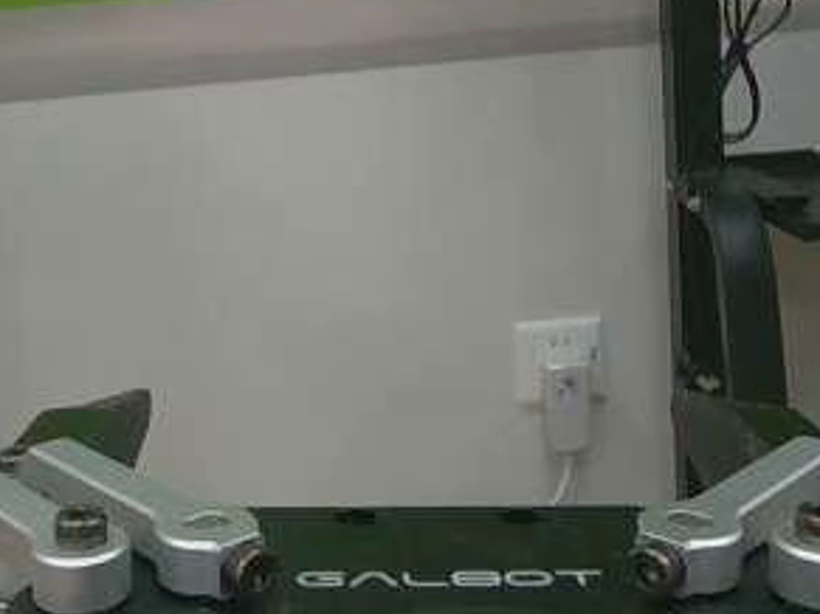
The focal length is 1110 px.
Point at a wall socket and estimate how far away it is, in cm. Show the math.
Pixel: (542, 339)
Edge pixels: (513, 366), (605, 356)
Span in pixels = √((605 - 513)² + (366 - 356)²) = 93 px
Actual span ≈ 9.0 cm
Distance from the camera = focal length · actual span / span in pixels = 1110 · 9.0 / 93 = 107.4 cm
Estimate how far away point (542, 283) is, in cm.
106.5
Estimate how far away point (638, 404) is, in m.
1.089
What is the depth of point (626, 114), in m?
1.042
